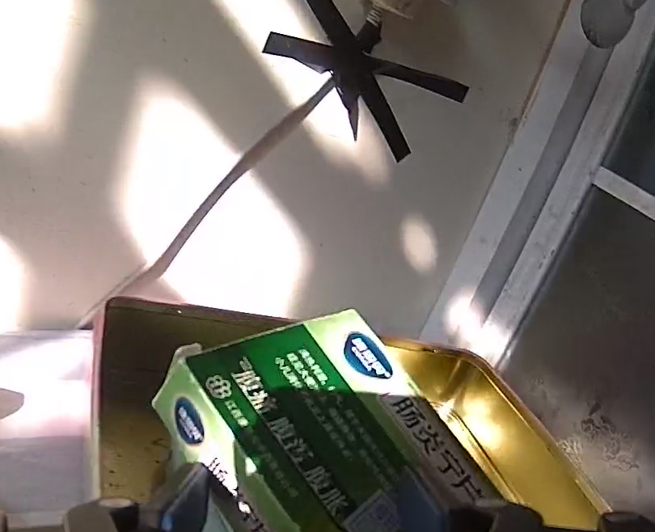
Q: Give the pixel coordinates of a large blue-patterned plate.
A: Not in view.
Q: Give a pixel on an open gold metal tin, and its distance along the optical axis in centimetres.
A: x=511, y=415, 43.2 centimeters
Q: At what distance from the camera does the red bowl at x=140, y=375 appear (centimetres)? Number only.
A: Not in the image.
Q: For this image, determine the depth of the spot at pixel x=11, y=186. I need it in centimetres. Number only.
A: 36.7
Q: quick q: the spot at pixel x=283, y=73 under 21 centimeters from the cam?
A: No.
